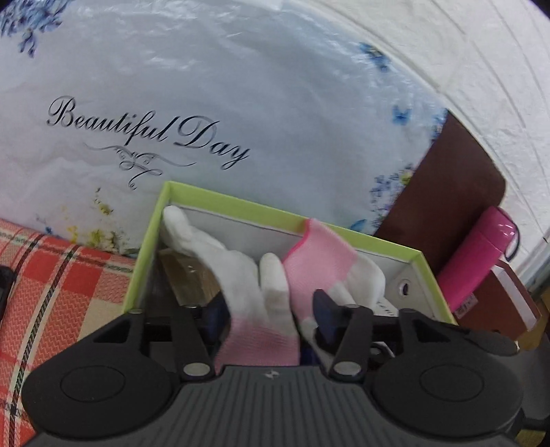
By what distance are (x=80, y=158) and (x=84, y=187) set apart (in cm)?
2.9

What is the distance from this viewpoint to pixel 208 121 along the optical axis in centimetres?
16.4

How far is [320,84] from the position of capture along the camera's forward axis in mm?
156

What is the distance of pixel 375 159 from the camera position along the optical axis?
7.92 inches

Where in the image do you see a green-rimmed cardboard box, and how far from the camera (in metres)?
[241,203], 0.200 metres

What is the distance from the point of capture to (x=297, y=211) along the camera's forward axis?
0.226 m

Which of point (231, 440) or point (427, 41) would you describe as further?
point (427, 41)

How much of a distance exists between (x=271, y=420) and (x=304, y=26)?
195 millimetres

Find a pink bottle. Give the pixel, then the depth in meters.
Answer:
(481, 254), 0.256 meters

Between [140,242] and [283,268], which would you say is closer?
[283,268]

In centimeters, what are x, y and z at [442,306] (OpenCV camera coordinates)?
(17.8, 7.7, 21.5)

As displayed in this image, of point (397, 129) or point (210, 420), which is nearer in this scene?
point (210, 420)

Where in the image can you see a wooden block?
(193, 279)

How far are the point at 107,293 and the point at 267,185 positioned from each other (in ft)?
0.552

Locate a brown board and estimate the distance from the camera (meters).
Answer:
(447, 189), 0.235 meters

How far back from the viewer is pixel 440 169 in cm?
21.7

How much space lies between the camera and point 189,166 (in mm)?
185

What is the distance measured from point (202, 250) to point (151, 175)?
0.271 feet

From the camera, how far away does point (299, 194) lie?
215 mm

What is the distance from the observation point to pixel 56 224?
0.196 meters

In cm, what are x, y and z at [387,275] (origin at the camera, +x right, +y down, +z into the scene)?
(14.0, 5.2, 28.4)
